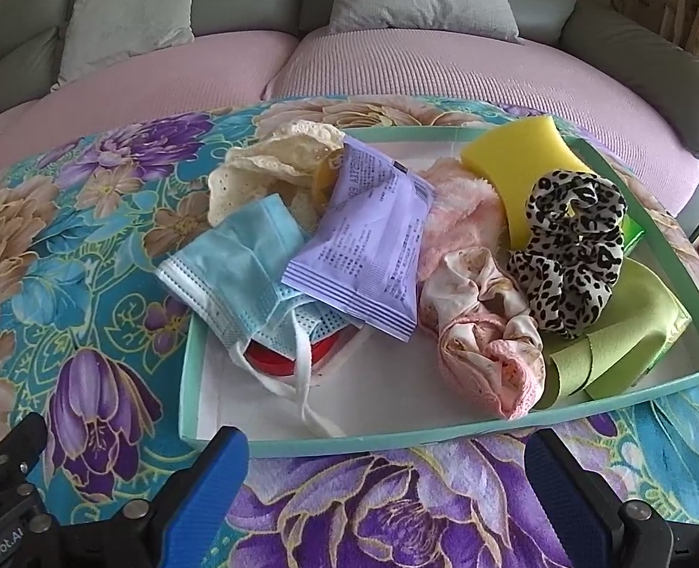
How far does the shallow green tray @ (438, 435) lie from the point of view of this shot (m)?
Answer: 0.140
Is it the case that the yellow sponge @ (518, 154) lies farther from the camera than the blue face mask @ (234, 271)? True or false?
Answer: true
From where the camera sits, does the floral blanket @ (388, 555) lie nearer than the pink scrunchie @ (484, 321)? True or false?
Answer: true
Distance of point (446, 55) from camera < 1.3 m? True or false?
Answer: true
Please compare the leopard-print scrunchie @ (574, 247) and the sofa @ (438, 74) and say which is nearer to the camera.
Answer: leopard-print scrunchie
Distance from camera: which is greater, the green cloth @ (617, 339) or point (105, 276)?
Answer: point (105, 276)
